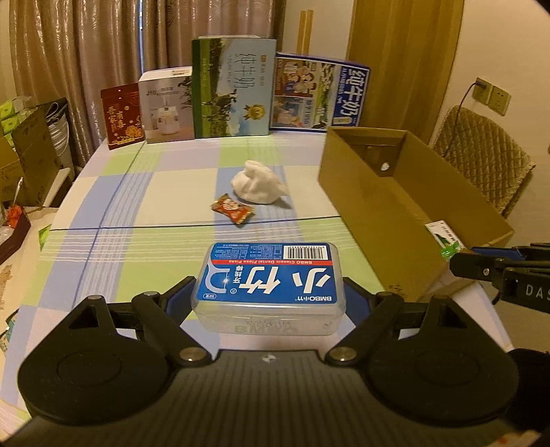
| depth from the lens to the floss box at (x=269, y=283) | 12.4 cm |
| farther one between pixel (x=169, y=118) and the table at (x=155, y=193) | Pixel (x=169, y=118) |
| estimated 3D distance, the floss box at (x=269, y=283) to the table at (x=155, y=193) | 40.2 cm |
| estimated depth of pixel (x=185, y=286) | 12.0 cm |
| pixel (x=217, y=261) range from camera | 13.5 cm |
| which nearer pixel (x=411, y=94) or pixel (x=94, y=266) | Pixel (x=94, y=266) |
